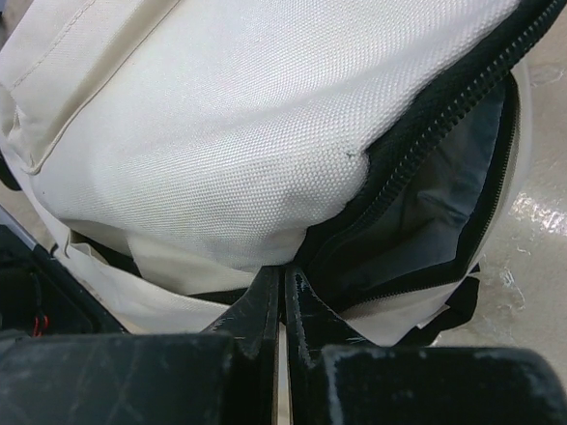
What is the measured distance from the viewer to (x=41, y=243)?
1.372ft

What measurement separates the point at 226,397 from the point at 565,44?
0.276 metres

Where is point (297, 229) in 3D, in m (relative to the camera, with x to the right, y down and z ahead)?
(0.005, 0.005, 0.122)

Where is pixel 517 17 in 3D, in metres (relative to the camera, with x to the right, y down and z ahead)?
(0.060, -0.050, 0.098)

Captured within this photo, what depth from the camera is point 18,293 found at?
37.7 cm

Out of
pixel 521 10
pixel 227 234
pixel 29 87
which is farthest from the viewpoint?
pixel 29 87

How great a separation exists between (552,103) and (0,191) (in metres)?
0.552

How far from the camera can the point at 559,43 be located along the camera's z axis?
0.727 feet

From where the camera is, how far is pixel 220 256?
0.143 meters

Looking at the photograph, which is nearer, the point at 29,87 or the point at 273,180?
the point at 273,180

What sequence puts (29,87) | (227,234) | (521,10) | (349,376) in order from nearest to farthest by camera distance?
(349,376) < (521,10) < (227,234) < (29,87)

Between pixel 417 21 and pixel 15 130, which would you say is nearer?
pixel 417 21

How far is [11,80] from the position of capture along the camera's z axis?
214 mm

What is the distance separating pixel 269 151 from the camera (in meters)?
0.113

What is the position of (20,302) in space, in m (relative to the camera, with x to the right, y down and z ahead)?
(-0.263, 0.090, 0.375)

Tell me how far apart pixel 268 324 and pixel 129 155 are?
0.359 ft

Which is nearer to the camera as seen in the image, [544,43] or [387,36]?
[387,36]

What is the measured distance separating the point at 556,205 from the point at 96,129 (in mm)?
255

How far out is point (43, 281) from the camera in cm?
40.3

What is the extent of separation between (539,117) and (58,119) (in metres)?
0.275

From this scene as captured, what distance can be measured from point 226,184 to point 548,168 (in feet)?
0.655

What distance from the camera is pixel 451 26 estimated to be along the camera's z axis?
4.06 inches

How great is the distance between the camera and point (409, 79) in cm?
10.2
